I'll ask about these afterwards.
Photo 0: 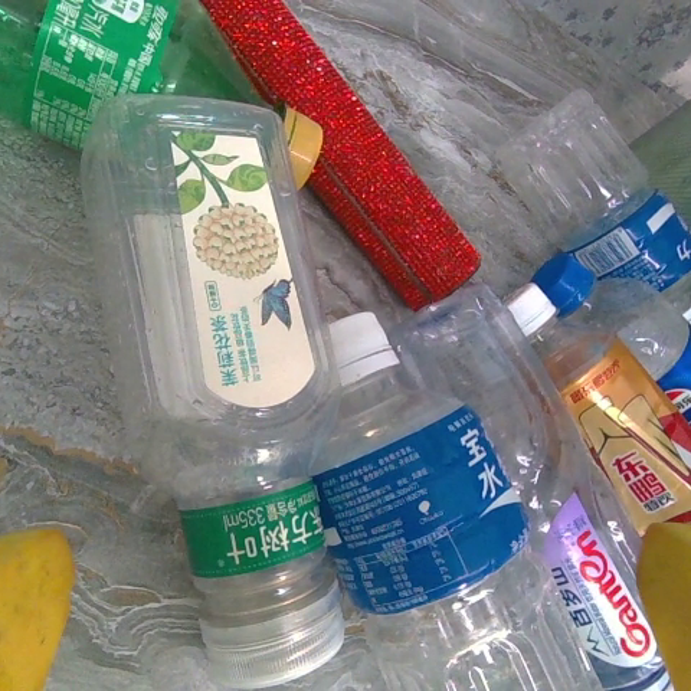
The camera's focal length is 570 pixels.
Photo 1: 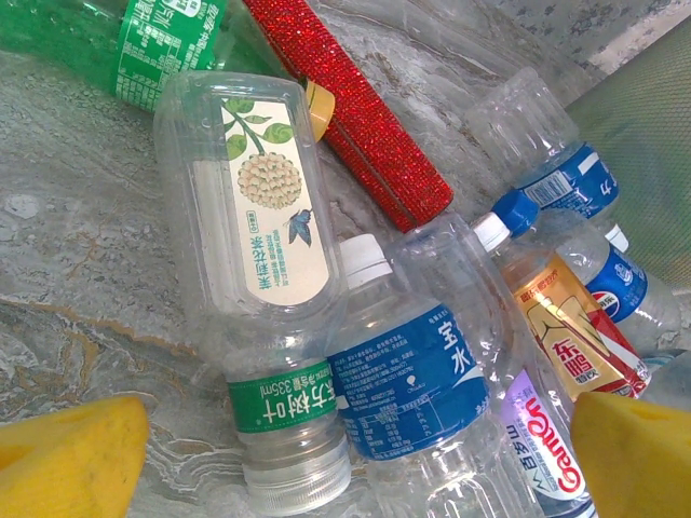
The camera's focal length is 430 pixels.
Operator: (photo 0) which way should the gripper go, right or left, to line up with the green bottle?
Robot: Left
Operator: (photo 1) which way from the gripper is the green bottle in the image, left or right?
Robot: Left
